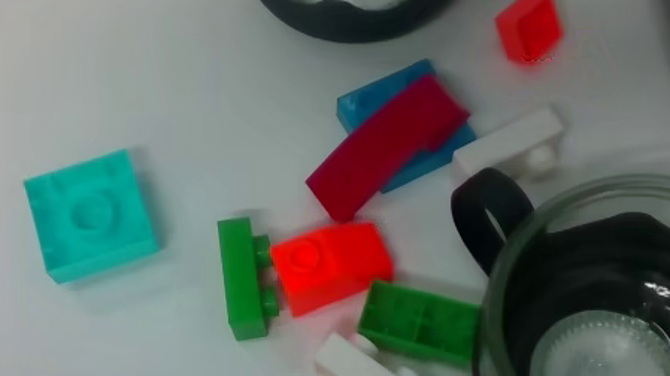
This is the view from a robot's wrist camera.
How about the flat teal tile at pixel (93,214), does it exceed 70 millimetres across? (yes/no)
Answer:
No.
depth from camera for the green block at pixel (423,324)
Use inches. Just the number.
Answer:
9.6
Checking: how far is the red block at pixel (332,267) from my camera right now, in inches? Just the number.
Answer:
9.7
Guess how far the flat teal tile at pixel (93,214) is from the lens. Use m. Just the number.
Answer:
0.261
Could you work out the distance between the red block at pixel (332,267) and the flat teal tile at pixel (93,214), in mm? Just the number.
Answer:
72
